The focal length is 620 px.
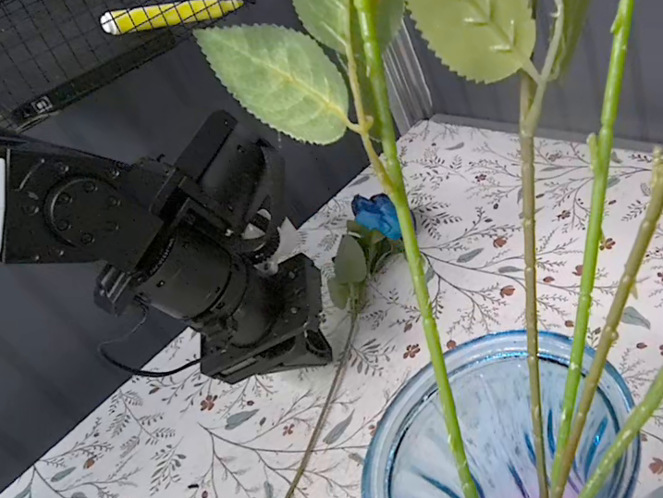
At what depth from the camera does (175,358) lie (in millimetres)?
742

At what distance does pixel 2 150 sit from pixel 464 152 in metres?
0.539

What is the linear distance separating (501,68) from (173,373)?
60.3 cm

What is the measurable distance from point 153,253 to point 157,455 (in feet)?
0.869

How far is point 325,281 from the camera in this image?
2.379 ft

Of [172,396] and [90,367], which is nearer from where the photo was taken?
[172,396]

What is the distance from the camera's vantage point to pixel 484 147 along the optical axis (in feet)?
2.599

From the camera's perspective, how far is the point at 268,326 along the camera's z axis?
0.508 metres

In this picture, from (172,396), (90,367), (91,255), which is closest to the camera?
(91,255)

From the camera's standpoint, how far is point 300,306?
51.0 cm

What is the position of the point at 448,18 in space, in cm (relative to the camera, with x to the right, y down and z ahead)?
(3.3, -6.0, 17.4)

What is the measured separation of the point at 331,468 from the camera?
1.735 ft

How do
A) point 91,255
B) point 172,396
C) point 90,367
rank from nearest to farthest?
point 91,255 → point 172,396 → point 90,367

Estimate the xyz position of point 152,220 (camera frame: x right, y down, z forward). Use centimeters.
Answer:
(-10.0, -1.5, 42.4)

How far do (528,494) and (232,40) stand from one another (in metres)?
0.195

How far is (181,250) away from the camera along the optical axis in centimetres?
45.1

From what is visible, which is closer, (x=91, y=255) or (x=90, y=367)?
(x=91, y=255)

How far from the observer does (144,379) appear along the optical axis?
73.6cm

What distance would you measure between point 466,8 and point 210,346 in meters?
0.407

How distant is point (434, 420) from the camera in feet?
0.798

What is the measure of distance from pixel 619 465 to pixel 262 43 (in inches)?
6.80

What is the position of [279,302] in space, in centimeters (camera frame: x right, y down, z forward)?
(-3.4, 3.9, 51.4)
